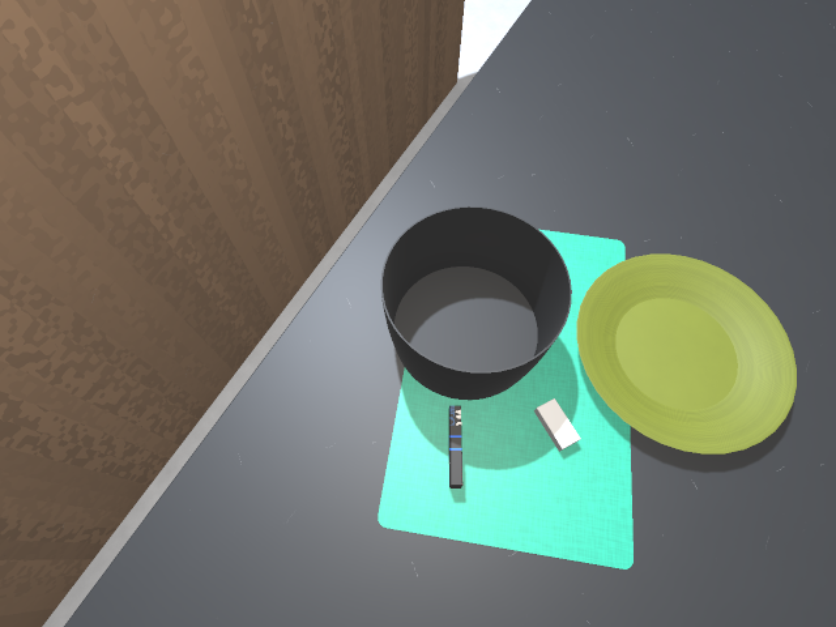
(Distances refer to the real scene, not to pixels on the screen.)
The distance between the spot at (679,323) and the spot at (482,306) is 24.1 cm.
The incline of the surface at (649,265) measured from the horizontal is 25 deg.
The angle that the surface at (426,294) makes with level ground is 0 deg.
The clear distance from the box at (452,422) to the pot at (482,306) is 1.0 cm.
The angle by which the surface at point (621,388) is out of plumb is 68 deg.
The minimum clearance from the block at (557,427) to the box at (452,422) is 8.4 cm.
